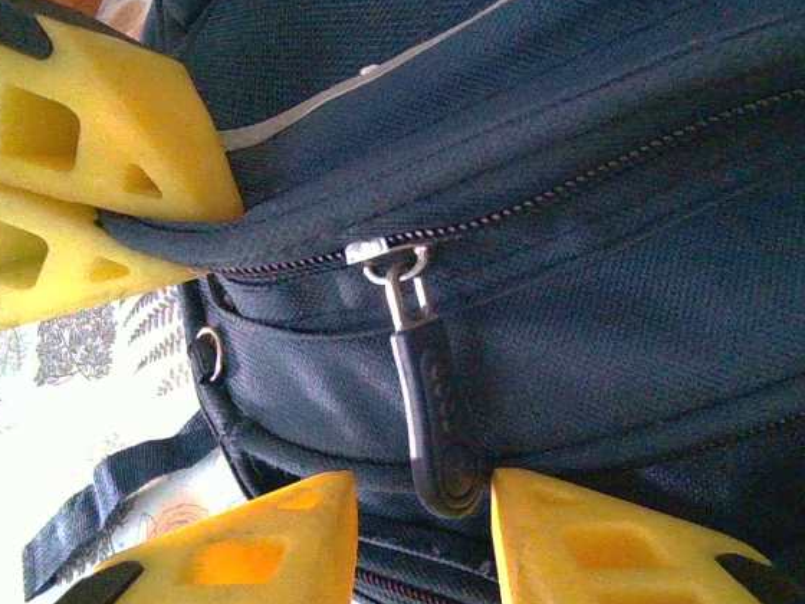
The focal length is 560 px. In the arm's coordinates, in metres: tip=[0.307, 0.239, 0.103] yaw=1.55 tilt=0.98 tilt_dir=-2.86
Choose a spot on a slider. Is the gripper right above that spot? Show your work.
Slider: at (373, 250)
Where the gripper would land: (426, 498)
Error right in the picture ≈ 0.004 m
Error up in the picture ≈ 0.031 m
Picture right, in the arm's axes = (cos(yaw), sin(yaw)) = (cos(1.55), sin(1.55)) = (0.021, 1.000)
Picture up, in the arm's axes = (-sin(yaw), cos(yaw)) = (-1.000, 0.021)
Move = error right × picture right + error up × picture up = 0.004 × (0.021, 1.000) + 0.031 × (-1.000, 0.021) = (-0.031, 0.005) m
New position = tip + move = (0.307, 0.239) + (-0.031, 0.005) = (0.276, 0.244) m
Distance to move = √((-0.031)² + 0.005²) = 0.031 m
Lined up (within 0.02 m)? 0.031 ≥ 0.02, so no
